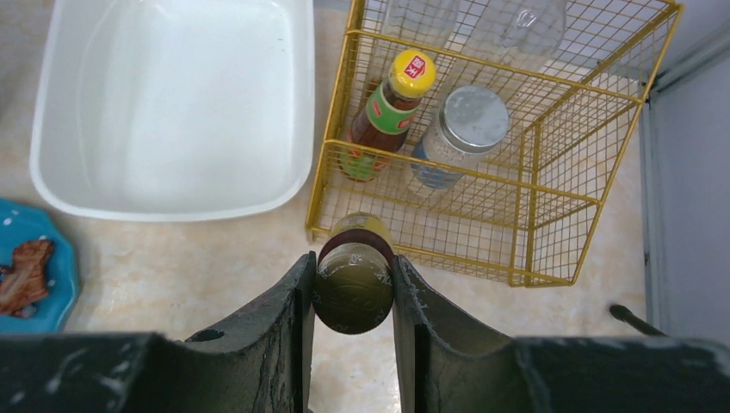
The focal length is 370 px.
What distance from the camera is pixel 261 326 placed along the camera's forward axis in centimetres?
7.8

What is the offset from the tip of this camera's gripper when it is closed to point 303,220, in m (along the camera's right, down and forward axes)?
(-0.071, -0.006, 0.305)

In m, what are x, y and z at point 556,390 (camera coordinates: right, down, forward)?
(0.016, 0.016, 0.032)

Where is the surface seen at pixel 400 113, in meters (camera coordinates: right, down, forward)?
(0.027, -0.074, 0.288)

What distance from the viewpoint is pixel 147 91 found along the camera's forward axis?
46.9cm

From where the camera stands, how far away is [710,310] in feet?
1.495

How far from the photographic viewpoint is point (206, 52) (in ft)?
1.615

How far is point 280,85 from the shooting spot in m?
0.494

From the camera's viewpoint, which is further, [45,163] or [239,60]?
[239,60]

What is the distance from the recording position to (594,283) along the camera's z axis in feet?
1.565

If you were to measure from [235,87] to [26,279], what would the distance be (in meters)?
0.311

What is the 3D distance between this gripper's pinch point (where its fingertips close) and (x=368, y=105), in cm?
19.4

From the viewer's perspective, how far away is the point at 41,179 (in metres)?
0.352

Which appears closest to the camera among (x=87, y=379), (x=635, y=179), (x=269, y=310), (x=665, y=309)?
(x=87, y=379)

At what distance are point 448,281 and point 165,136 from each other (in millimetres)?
393

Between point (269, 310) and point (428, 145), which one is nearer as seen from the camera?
point (269, 310)

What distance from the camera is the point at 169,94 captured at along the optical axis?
472mm

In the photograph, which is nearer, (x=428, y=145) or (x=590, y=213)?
(x=428, y=145)

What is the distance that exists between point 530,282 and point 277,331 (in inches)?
16.37

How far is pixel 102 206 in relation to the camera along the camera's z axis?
0.391m

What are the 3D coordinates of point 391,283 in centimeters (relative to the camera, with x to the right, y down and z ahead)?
(0.9, 2.4, 12.2)

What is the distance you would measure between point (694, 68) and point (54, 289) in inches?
34.73

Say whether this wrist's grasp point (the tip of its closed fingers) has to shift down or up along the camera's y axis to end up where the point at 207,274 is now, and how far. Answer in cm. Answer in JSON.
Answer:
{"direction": "down", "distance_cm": 5.5}

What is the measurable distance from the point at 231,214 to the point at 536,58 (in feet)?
1.002

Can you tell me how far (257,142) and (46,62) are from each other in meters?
0.225

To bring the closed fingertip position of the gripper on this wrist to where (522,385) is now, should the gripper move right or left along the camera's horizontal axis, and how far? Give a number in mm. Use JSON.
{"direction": "right", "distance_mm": 18}

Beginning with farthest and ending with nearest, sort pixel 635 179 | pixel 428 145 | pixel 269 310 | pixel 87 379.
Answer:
pixel 635 179 → pixel 428 145 → pixel 269 310 → pixel 87 379
